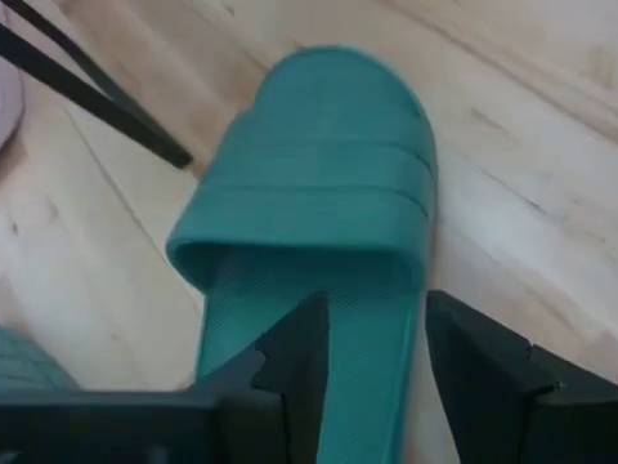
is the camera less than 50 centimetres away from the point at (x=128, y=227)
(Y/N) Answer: Y
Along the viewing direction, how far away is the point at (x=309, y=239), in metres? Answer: 0.144 metres
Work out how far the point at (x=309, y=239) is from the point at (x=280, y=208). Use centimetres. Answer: 1.8 centimetres
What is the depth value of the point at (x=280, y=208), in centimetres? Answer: 15.4 centimetres
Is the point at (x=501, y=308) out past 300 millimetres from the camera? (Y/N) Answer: N
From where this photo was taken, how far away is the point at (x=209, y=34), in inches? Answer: 11.7 inches
